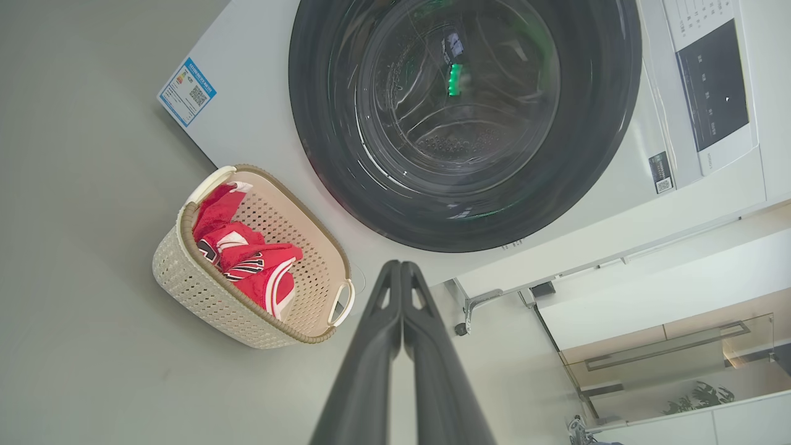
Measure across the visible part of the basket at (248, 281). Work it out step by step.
Physical size ≈ 24.3 cm
Opposite edges: (214, 327), (306, 206)
Size in the image = √((306 - 214)² + (327 - 206)²) = 152 px
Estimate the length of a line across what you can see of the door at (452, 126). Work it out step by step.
Physical size ≈ 48.8 cm
Opposite edges: (296, 126), (627, 126)
Size in the image = 627 - 296 = 331 px
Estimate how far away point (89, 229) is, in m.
0.37
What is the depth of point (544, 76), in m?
0.45
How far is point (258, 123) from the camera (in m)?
0.53
